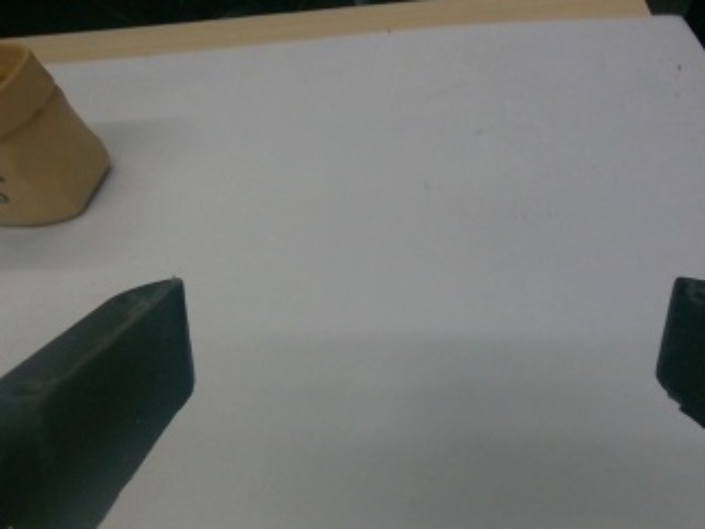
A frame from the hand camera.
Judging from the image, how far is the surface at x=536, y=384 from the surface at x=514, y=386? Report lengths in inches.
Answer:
0.3 in
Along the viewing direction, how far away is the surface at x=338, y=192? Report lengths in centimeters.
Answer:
25.7 cm
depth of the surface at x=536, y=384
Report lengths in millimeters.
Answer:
176 mm
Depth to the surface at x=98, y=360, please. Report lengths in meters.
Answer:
0.066 m
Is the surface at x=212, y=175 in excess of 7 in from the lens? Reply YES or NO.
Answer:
YES
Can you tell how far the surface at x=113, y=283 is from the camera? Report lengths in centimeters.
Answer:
24.5 cm
